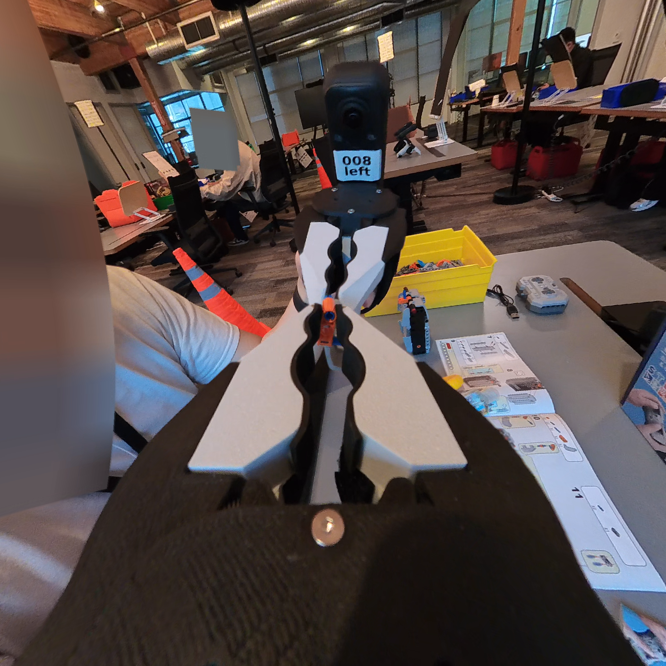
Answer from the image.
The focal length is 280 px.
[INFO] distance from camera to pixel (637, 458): 0.3 metres
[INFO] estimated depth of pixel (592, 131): 3.1 metres
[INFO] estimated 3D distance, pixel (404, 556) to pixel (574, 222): 3.1 metres
